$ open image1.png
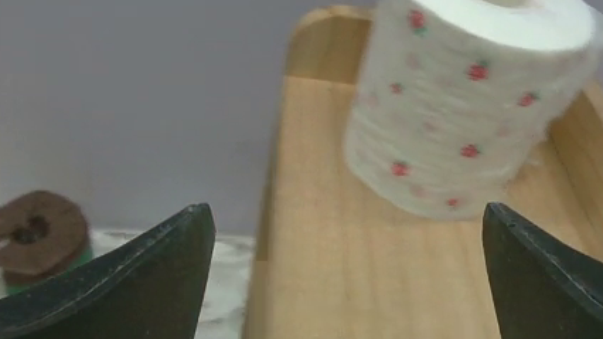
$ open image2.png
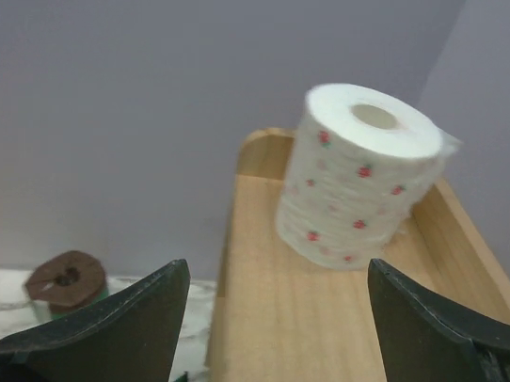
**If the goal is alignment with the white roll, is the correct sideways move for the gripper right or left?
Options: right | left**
right

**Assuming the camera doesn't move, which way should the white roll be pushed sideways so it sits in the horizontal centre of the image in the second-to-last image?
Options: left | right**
left

